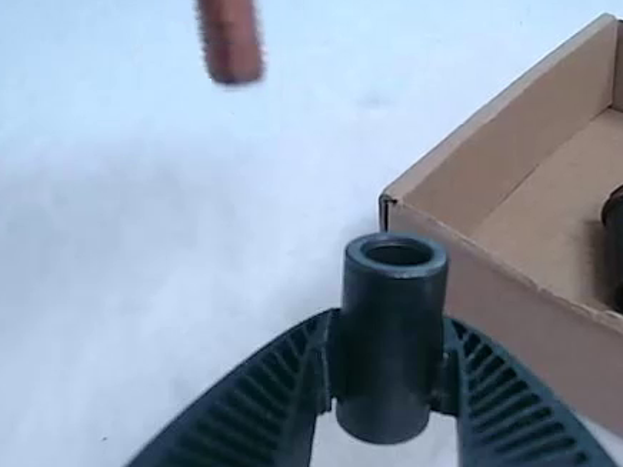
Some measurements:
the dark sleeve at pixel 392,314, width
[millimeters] 22 millimeters
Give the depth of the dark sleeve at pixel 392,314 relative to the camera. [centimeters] 11.4 centimeters
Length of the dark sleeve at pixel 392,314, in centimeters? 4.1 centimeters
